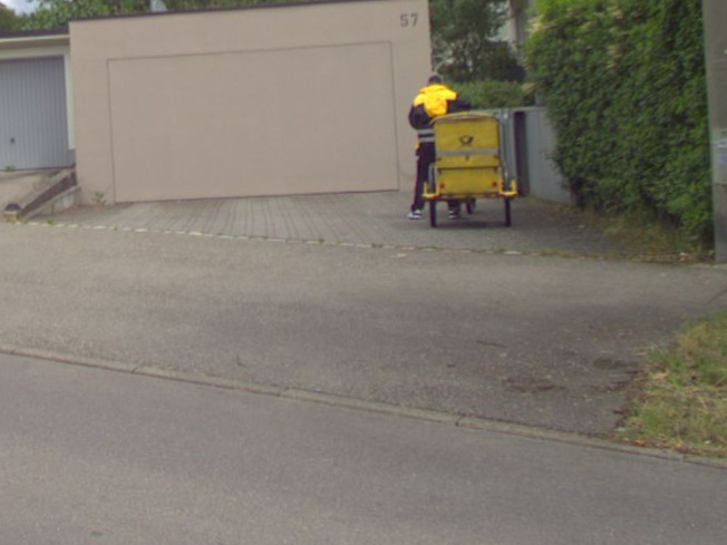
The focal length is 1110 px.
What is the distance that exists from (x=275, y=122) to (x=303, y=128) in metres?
0.48

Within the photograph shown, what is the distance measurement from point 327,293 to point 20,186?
34.3ft

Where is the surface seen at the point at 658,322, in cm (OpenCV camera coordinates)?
(176, 27, 765)

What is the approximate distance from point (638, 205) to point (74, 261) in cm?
576

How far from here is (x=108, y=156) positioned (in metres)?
18.5

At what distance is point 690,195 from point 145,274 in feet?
15.9

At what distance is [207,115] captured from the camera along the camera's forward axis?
18579 millimetres

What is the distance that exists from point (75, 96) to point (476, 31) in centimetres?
1216

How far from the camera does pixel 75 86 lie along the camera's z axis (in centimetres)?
1829

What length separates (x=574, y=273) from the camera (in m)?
9.46

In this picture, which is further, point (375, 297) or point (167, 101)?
point (167, 101)

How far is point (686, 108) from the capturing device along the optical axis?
1057cm

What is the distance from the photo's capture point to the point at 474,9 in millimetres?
26844

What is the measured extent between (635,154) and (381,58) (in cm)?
744

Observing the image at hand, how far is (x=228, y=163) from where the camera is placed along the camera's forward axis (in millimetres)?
18714

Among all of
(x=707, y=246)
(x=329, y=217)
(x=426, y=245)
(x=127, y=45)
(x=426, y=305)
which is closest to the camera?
(x=426, y=305)

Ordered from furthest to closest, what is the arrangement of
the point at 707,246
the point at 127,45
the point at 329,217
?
1. the point at 127,45
2. the point at 329,217
3. the point at 707,246

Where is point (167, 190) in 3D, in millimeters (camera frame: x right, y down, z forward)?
(-3260, -1313, 18685)

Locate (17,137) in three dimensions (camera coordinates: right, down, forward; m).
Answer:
(-6.49, -2.39, 20.30)

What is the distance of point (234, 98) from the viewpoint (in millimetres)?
18614

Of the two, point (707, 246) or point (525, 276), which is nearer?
point (525, 276)

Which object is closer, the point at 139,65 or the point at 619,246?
the point at 619,246

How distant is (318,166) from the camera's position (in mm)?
18872
